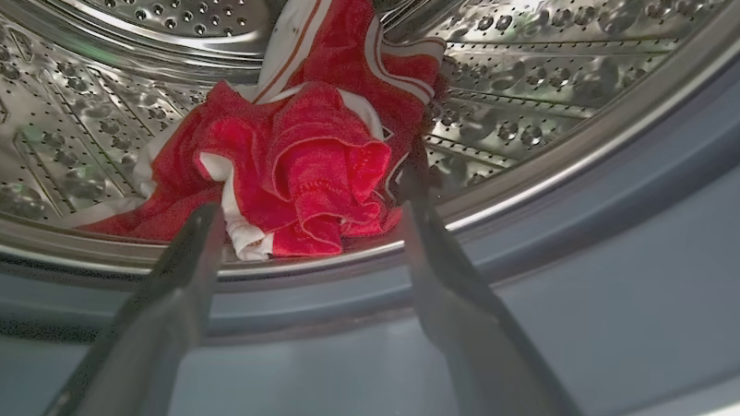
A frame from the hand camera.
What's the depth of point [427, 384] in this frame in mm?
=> 174 mm
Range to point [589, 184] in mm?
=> 189 mm
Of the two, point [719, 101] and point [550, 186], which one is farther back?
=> Point [550, 186]
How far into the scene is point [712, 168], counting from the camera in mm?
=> 158 mm
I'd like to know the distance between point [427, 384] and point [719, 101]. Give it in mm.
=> 141 mm
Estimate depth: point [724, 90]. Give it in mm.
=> 163 mm
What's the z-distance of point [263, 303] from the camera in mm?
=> 185 mm
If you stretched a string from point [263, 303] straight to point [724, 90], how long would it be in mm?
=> 184 mm
